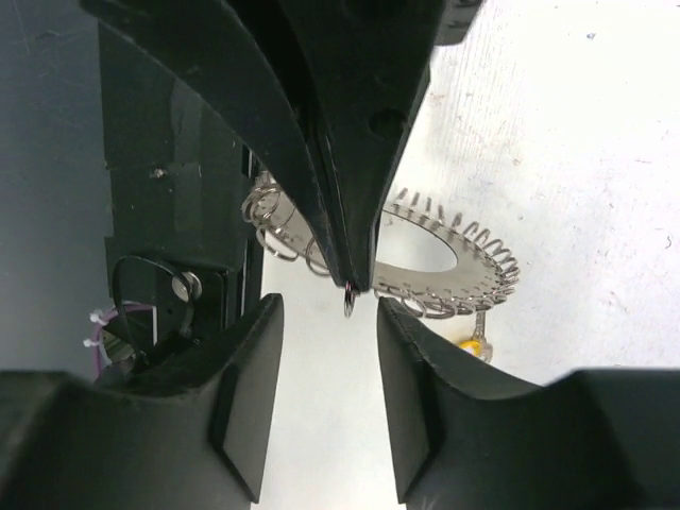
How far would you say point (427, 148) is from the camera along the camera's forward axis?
1.065ft

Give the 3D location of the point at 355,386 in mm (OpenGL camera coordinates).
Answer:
(17, -126, -397)

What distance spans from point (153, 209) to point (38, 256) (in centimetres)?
15.4

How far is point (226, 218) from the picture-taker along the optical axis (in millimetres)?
375

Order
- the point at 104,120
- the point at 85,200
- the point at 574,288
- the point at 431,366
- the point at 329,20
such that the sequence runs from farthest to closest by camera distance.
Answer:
the point at 85,200, the point at 104,120, the point at 574,288, the point at 431,366, the point at 329,20

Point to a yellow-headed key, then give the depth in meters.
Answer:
(478,345), 0.356 meters

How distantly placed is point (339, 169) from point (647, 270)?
32.5cm

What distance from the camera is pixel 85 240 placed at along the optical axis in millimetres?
411

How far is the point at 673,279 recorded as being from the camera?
31.7 cm

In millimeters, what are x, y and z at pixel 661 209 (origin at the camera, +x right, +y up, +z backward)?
(239, 32, -305)

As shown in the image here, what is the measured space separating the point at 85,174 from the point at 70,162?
0.060ft

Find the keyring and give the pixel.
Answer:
[478,282]

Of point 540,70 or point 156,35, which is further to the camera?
point 540,70

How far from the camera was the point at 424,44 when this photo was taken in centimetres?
6.5

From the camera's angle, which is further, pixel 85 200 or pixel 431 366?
pixel 85 200

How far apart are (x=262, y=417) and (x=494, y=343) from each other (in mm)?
291

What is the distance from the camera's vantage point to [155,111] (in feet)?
1.169

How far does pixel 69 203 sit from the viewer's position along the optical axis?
402 millimetres

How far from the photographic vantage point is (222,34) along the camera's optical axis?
0.064 m
